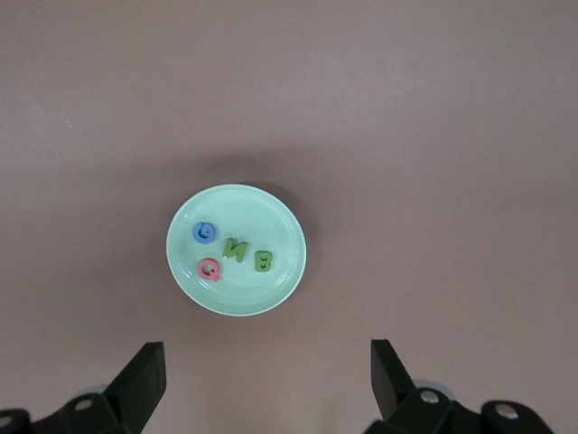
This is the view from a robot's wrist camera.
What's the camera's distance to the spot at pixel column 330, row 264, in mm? The spot at pixel column 330, row 264 sits about 523 mm away.
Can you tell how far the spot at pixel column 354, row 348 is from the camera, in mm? 561 mm.
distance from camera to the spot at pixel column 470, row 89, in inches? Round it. It's 18 in away.
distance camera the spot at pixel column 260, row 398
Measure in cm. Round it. Estimated at 59 cm.
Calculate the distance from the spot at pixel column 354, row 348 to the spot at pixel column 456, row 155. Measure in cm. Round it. It comes to 33 cm.
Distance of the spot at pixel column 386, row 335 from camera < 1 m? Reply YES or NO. YES
